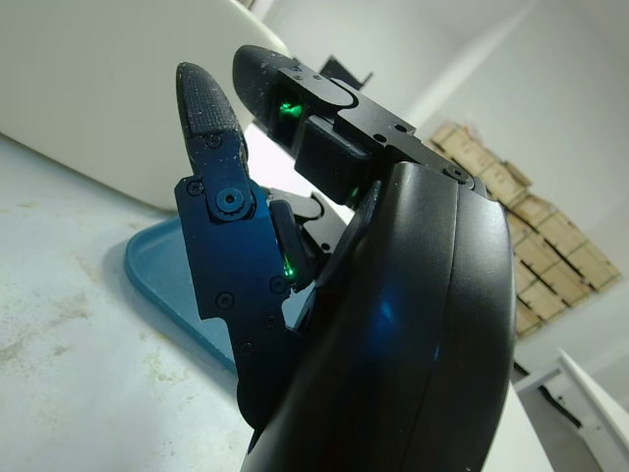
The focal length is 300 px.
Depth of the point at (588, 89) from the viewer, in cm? 252 cm
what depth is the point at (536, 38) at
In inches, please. 102 in
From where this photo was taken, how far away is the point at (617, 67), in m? 2.41 m
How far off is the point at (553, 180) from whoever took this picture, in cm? 272 cm
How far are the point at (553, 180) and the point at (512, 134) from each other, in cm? 57 cm
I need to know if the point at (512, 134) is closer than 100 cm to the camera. no
